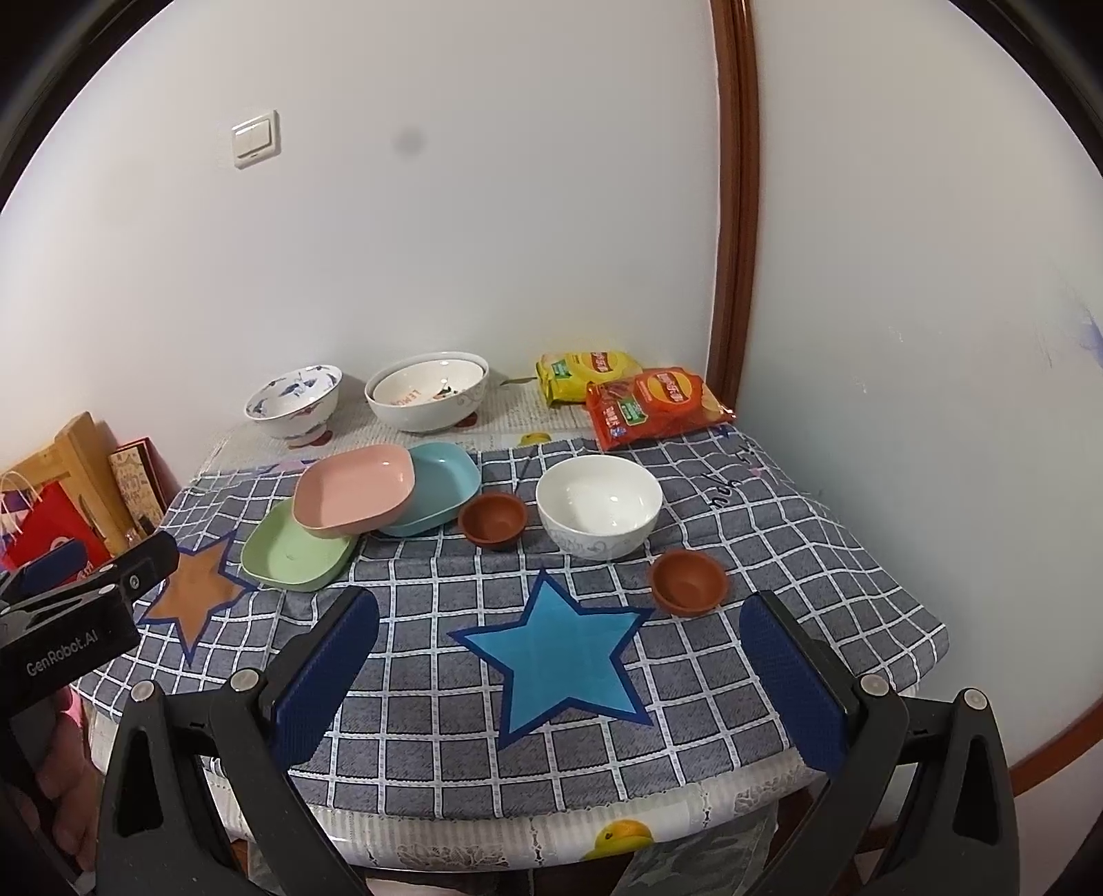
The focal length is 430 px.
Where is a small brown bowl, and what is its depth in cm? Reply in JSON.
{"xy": [493, 519], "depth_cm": 44.8}
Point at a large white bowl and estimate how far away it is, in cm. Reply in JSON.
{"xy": [428, 390], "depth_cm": 68.6}
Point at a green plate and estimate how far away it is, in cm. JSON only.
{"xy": [294, 552], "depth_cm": 41.3}
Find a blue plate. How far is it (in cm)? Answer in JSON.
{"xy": [442, 486], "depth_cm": 50.4}
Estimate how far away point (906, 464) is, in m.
0.400
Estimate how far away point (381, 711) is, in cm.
27.8
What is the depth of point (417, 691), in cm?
29.6
